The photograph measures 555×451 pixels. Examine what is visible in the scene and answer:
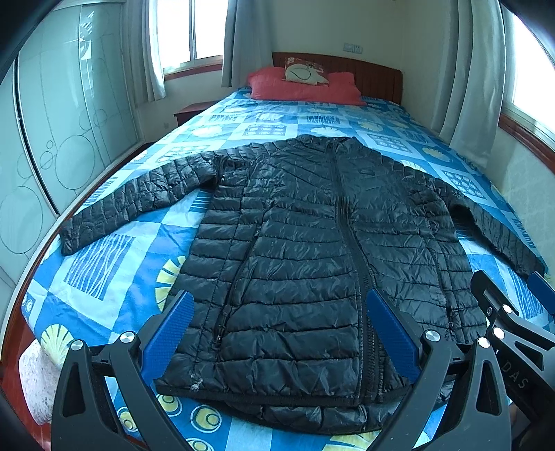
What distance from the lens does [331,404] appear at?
0.150m

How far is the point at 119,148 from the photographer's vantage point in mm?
1719

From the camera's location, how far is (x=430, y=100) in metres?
0.951

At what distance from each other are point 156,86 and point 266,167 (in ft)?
6.716

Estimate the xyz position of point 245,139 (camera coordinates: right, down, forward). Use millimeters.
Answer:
(-121, -320, 679)

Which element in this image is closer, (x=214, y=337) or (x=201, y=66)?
(x=214, y=337)

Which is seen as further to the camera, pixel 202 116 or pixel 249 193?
pixel 202 116

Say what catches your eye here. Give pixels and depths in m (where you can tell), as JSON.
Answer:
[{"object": "bed", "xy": [103, 263], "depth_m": 0.293}, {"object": "red pillow", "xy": [305, 86], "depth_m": 1.249}, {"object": "black quilted puffer jacket", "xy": [305, 250], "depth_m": 0.312}, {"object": "nightstand", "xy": [189, 113], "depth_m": 1.530}, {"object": "glass-door wardrobe", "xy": [52, 138]}]

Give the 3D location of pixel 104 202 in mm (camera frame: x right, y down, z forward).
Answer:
(-451, -77, 401)

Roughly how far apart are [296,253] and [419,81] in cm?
172.9

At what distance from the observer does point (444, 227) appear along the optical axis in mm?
362

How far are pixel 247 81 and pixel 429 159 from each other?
159.3cm

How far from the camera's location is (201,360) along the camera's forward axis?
0.193m

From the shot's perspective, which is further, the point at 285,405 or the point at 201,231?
the point at 201,231

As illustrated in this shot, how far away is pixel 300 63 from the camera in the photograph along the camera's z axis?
1.243 metres

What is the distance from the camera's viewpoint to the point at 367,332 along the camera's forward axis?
0.662 ft

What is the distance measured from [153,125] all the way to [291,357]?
264.5 centimetres

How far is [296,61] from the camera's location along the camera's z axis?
1.262m
